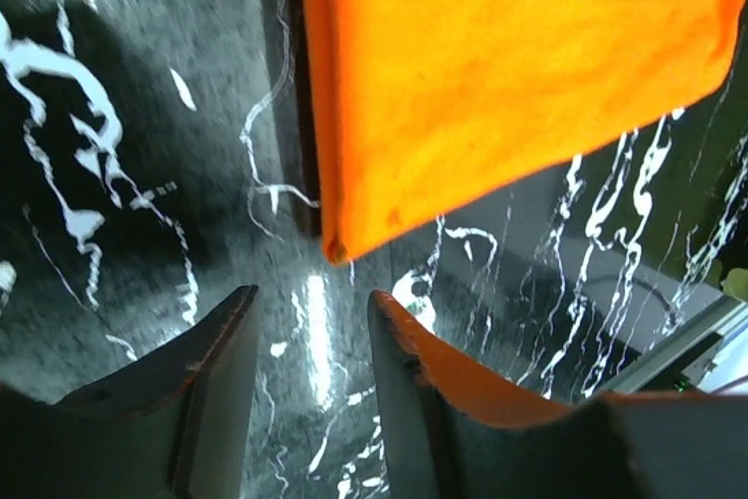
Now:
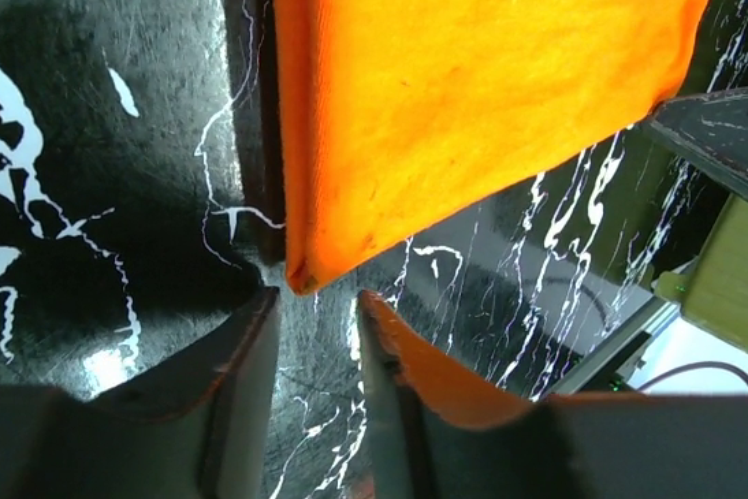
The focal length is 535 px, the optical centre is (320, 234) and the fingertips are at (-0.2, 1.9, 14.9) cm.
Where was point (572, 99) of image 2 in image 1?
[597, 87]
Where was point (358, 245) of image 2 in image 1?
[385, 220]
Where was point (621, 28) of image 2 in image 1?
[648, 18]
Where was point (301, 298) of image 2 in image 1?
[337, 269]
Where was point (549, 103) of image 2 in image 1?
[572, 92]
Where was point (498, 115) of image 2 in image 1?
[518, 103]
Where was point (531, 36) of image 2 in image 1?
[548, 30]
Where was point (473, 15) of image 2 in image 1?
[487, 14]
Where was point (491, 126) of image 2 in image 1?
[511, 113]
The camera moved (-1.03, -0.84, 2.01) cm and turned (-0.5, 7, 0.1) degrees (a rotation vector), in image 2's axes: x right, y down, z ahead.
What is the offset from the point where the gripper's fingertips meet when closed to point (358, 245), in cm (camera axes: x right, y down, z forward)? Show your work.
Same point in image 1: (385, 220)
Lens distortion: small
Corrected for the turn = (385, 220) rotated by (0.5, -7, -0.1) degrees = (319, 215)
Disparity in x = 319 − 358 = -39 px
Pixels from centre = 319 − 320 = -1 px
Depth = (focal length × move right − pixels from centre × move ahead) / disparity = (535 × (-1.03) − (-1) × 2.01) / (-39) = (-551.05 − (-2.01)) / (-39) = -549.04 / (-39) = 14.1 cm
Right of the camera = (x − centre x) × depth / focal length = (358 − 320) × 14.1 / 535 = 1.0 cm
Down from the camera = (y − centre y) × depth / focal length = (245 − 234) × 14.1 / 535 = 0.3 cm
From the fingertips = (right, down, depth) − fingertips = (1.0, 0.3, 14.1) − (-0.2, 1.9, 14.9) = (1.2, -1.6, -0.8) cm
Between the fingers? maybe
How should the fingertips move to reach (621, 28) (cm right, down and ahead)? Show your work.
Same point in image 1: (648, 18)
Lens distortion: small
Corrected for the turn = (648, 18) rotated by (0.5, -7, -0.1) degrees = (565, 26)
Disparity in x = 565 − 621 = -56 px
Pixels from centre = 565 − 320 = 245 px
Depth = (focal length × move right − pixels from centre × move ahead) / disparity = (535 × (-1.03) − 245 × 2.01) / (-56) = (-551.05 − 492.45) / (-56) = -1043.5 / (-56) = 18.6 cm
Right of the camera ≈ 10.6 cm
Down from the camera ≈ -7.3 cm
From the fingertips = (right, down, depth) − fingertips = (10.6, -7.3, 18.6) − (-0.2, 1.9, 14.9) = (10.8, -9.2, 3.7) cm
Between the fingers? no
